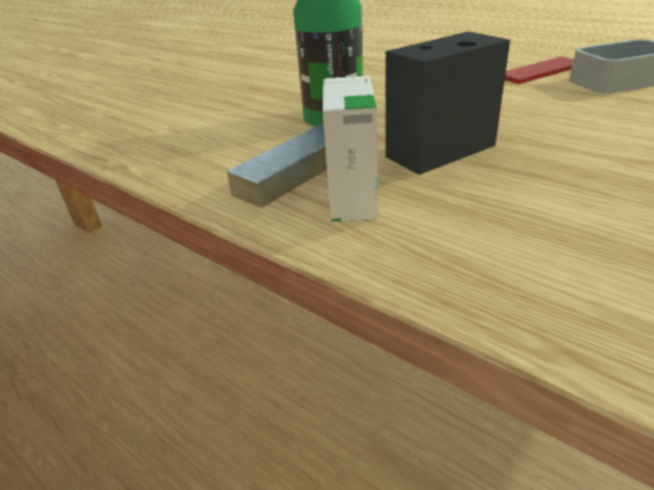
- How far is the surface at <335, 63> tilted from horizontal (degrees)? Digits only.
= 90
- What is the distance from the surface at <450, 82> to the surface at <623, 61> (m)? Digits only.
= 0.23
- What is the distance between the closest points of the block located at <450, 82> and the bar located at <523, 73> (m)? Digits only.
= 0.14
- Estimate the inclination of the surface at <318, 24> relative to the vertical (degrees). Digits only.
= 0
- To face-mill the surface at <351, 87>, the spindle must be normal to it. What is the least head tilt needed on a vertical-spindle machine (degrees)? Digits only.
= 0
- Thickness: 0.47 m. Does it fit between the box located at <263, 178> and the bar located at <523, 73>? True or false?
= false
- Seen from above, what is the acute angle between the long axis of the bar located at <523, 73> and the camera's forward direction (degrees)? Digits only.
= 64
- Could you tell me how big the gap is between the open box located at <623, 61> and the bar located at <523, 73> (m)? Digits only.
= 0.02
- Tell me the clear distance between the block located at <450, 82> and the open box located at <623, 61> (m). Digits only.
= 0.16
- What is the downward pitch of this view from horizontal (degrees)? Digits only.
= 35
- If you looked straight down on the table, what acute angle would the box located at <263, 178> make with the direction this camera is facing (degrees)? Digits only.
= 43
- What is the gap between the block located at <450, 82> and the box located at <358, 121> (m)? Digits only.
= 0.03
